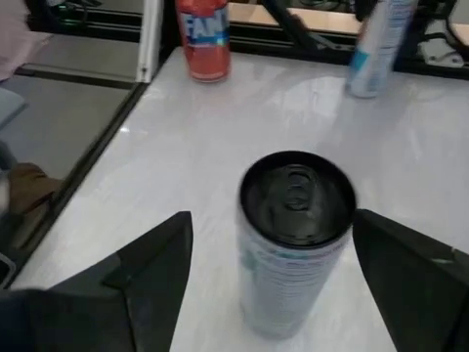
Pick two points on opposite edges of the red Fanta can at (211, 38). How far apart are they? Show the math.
Actual size ≈ 5.8 cm
Opposite edges: (183, 42), (228, 37)
Size in the image = √((228 - 183)² + (42 - 37)²) = 45 px
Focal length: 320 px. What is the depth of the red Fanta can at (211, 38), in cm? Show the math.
Distance = focal length × actual size / size in the image = 320 × 5.8 / 45 = 41.2 cm
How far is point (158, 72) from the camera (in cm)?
48.4
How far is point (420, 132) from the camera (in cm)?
39.6
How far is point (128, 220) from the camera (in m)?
0.318
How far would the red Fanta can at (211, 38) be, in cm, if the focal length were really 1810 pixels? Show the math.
Distance = focal length × actual size / size in the image = 1810 × 5.8 / 45 = 233.3 cm
